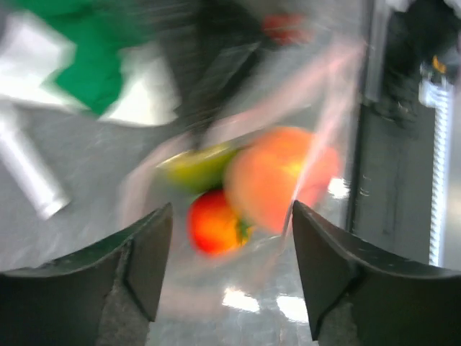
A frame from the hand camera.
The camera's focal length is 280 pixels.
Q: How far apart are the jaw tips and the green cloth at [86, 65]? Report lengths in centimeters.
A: roughly 40.3 cm
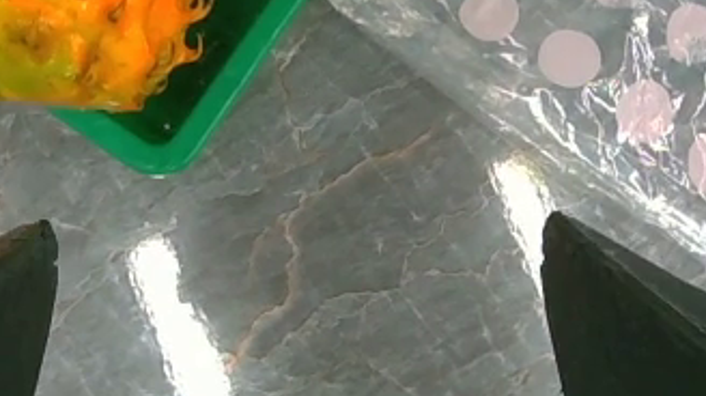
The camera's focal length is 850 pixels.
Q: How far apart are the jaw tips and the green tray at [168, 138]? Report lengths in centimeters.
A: roughly 19.3 cm
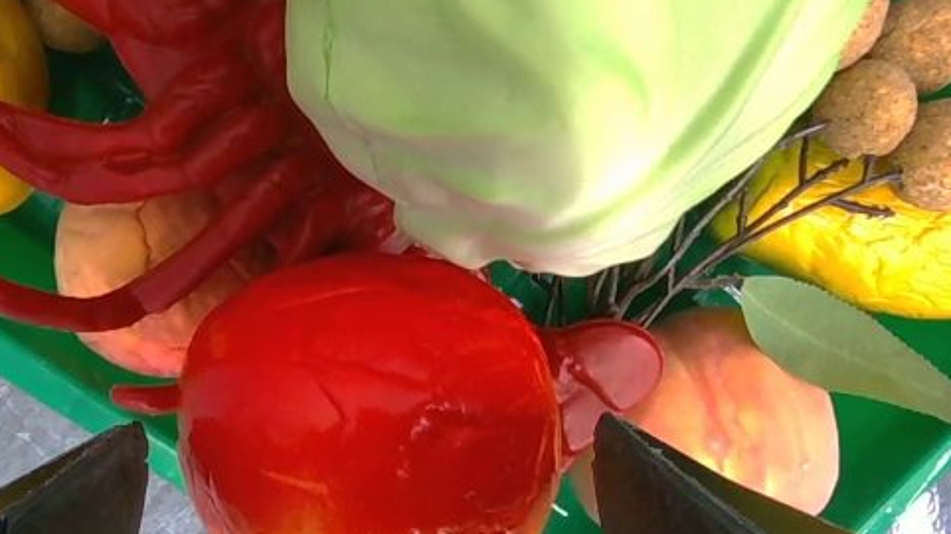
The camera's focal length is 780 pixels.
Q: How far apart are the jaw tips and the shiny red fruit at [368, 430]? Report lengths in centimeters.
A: roughly 2.0 cm
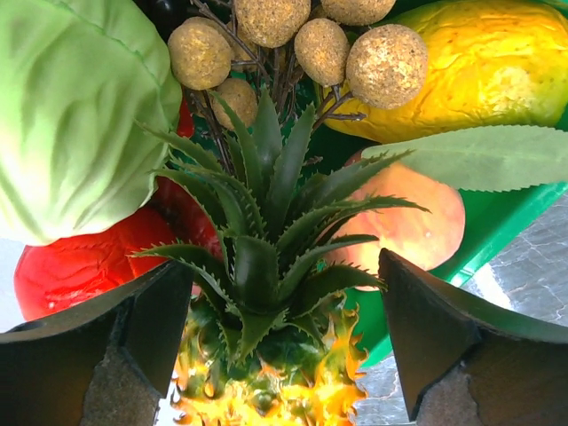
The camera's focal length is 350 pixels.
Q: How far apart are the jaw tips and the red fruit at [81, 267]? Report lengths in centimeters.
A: roughly 8.8 cm
